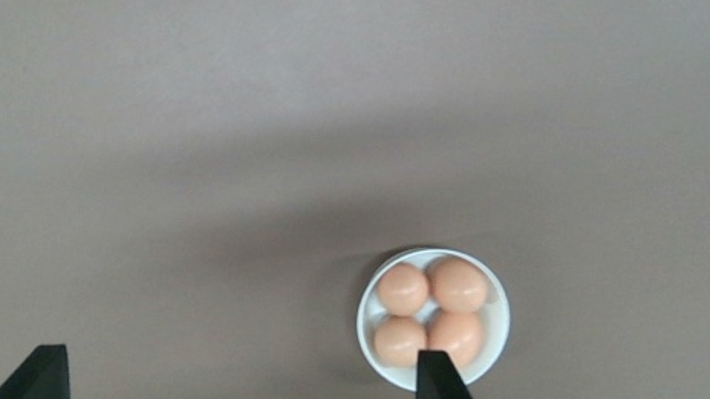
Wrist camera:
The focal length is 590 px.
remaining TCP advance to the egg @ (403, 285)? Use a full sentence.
Moving straight along its axis, the tool tip reaches the level of the egg @ (403, 285) after 28.9 cm.
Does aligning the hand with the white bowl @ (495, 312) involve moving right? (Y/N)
Y
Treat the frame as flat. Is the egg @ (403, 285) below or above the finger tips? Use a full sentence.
In the frame, the egg @ (403, 285) is above the finger tips.
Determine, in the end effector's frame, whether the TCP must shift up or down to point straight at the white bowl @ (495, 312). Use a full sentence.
To aim directly at the white bowl @ (495, 312), the end effector must shift, in its own frame, down.
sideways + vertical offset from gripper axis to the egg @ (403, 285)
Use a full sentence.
The alignment correction needed for the egg @ (403, 285) in the gripper frame is 10.4 cm to the right and 8.3 cm down.
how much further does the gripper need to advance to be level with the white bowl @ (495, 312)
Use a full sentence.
Along where the gripper points, the separation between its tips and the white bowl @ (495, 312) is 30.2 cm.
